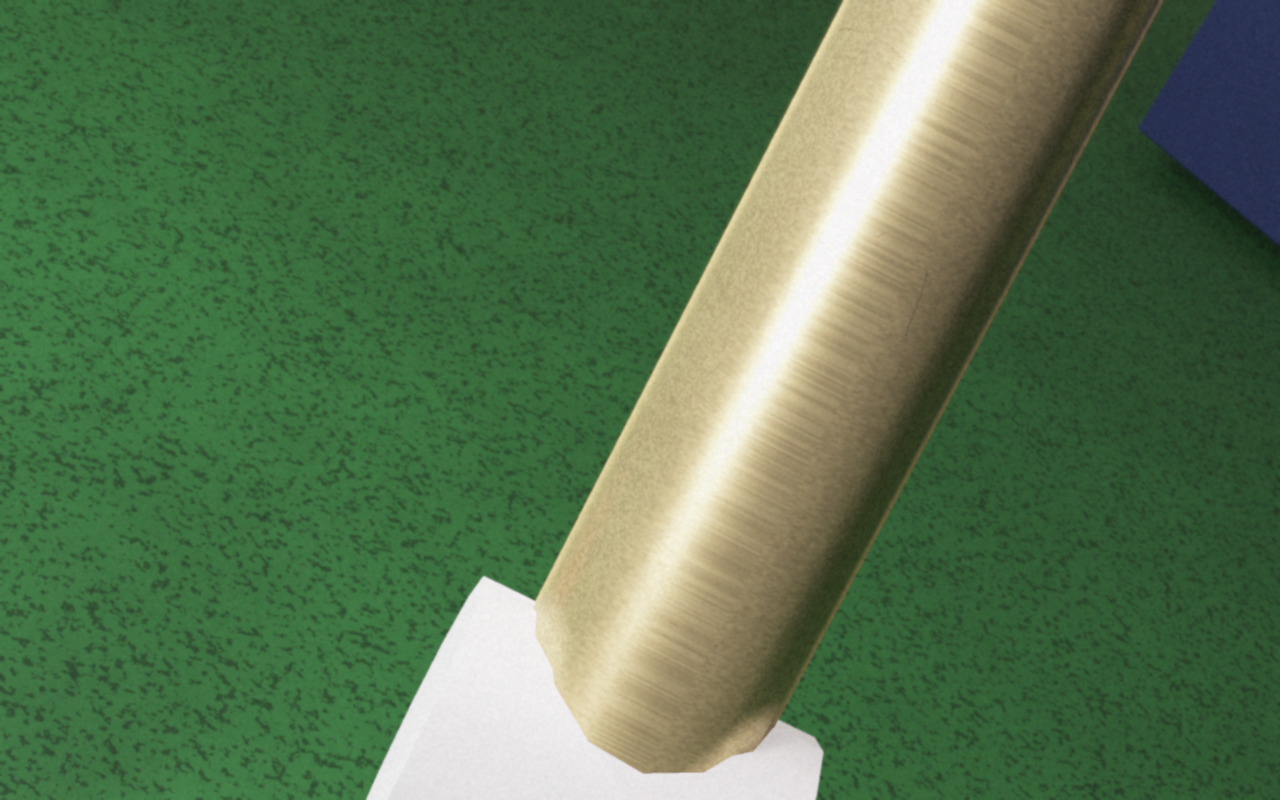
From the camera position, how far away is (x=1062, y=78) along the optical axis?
45.3 centimetres

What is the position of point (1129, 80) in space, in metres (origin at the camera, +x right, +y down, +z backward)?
(0.265, -0.173, -1.591)

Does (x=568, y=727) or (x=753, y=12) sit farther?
(x=753, y=12)

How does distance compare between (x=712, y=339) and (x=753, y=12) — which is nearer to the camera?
(x=712, y=339)

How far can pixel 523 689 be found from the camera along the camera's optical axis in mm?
473

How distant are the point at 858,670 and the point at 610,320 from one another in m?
0.190

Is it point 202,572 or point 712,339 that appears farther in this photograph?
point 202,572

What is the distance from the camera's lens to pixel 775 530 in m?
0.465

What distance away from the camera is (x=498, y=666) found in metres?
0.474

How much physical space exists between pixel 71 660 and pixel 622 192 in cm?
44.9

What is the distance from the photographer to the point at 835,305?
45.8 centimetres

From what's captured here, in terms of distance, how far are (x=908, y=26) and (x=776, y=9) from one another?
99.4cm

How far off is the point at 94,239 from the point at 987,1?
576 mm

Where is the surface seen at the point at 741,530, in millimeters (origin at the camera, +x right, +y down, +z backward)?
(16, 21, -465)

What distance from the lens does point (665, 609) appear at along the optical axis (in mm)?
468

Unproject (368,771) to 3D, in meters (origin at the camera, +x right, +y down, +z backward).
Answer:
(-0.075, 0.102, -0.810)

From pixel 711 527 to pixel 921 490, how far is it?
0.635 meters

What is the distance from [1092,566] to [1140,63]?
586mm

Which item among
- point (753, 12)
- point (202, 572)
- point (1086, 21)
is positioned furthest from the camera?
point (753, 12)

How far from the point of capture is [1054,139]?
45.8 cm

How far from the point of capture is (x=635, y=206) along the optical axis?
3.881 ft

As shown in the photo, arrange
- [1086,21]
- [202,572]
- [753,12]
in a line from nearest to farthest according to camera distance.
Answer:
[1086,21], [202,572], [753,12]

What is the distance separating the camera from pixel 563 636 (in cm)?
47.7
